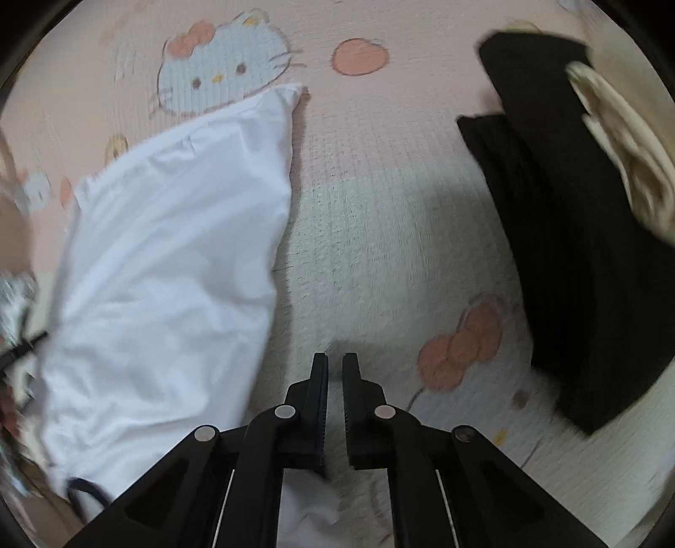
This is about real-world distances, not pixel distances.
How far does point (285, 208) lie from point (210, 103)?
0.216 m

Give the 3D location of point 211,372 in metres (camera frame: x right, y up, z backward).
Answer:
(-0.068, -0.043, -0.124)

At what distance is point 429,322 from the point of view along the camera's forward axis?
13.5 cm

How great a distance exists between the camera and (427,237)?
15.1cm

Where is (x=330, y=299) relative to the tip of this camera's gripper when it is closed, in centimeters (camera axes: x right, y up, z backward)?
(-0.5, 3.2, -1.9)

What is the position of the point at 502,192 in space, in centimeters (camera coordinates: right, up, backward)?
(10.2, 6.2, -13.0)

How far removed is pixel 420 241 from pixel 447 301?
0.040 m

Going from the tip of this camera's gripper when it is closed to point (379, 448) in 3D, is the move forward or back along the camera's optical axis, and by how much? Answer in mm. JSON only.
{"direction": "back", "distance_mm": 66}

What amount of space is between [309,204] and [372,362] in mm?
112

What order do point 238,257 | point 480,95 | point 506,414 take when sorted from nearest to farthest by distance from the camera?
point 506,414 → point 238,257 → point 480,95

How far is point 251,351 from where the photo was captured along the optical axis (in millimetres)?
129

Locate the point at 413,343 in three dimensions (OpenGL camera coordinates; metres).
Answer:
(0.040, -0.027, -0.133)

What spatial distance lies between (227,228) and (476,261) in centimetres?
16.3

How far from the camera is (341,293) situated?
149 millimetres

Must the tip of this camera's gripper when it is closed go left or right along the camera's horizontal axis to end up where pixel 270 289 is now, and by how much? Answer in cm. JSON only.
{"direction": "left", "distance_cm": 4.1}

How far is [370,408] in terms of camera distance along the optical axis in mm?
79

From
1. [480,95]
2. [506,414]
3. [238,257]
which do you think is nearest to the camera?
[506,414]

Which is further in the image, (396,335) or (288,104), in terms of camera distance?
(288,104)

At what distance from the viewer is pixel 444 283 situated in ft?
0.460

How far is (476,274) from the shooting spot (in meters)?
0.138

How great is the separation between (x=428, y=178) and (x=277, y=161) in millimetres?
111

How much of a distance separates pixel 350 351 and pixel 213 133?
9.94 inches

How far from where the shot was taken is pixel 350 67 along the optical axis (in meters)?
0.217

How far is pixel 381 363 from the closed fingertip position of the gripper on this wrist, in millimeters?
22

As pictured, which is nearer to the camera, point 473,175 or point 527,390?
point 527,390

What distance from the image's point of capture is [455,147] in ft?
0.562
